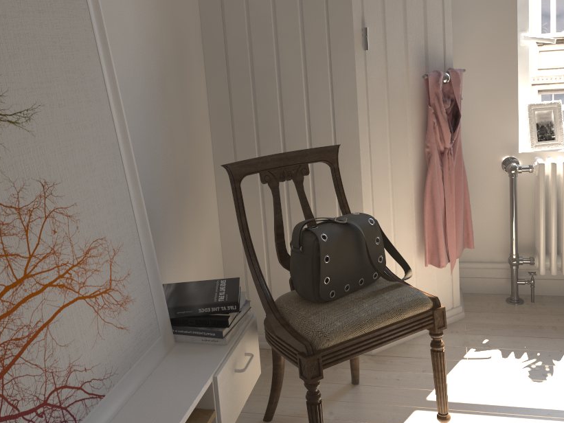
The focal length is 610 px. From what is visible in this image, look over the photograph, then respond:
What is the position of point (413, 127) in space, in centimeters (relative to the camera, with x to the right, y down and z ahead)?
(54, -34, 246)

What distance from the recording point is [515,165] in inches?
107

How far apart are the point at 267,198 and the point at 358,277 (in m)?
0.69

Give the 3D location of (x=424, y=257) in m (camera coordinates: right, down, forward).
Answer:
(0.61, 0.19, 2.62)

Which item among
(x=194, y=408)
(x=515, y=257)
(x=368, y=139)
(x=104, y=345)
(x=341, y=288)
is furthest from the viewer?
(x=515, y=257)

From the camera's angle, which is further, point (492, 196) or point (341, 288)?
point (492, 196)

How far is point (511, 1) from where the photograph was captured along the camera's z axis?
8.67 feet

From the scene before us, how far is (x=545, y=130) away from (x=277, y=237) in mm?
1520

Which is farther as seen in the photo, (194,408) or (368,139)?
(368,139)

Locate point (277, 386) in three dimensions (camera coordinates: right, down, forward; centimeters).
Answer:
(-1, 58, 209)

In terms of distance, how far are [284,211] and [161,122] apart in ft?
2.26

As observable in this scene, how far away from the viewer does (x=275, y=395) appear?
2107 millimetres

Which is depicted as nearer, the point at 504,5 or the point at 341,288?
the point at 341,288

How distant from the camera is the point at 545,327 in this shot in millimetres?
2649

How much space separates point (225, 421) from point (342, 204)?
86cm

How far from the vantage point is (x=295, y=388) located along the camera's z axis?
7.69ft

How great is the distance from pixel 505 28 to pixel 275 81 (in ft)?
3.72

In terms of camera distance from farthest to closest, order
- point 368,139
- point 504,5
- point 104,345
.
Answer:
point 504,5 > point 368,139 > point 104,345

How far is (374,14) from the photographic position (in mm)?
2252

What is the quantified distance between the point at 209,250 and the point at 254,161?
0.56 meters

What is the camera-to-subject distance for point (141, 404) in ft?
4.89

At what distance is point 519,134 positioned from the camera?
302 centimetres

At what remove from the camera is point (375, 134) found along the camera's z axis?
2.36 metres
